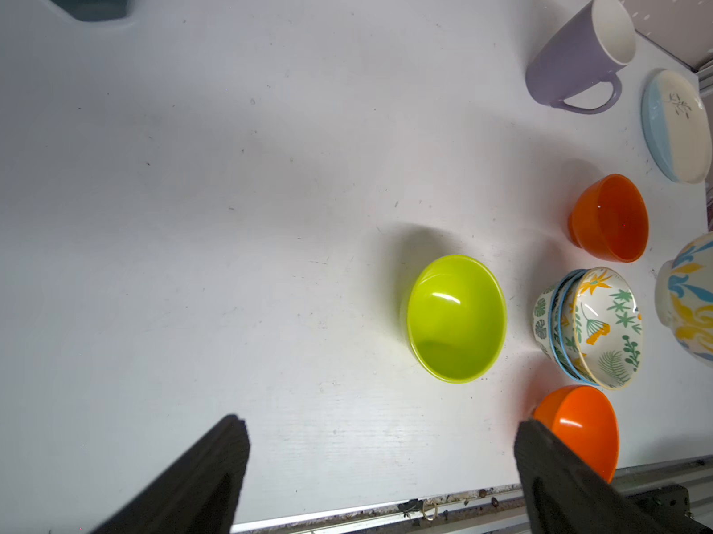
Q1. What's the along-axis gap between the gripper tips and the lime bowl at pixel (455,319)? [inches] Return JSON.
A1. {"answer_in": 7.9}

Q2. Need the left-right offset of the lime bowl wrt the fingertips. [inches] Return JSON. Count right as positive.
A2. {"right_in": 3.0}

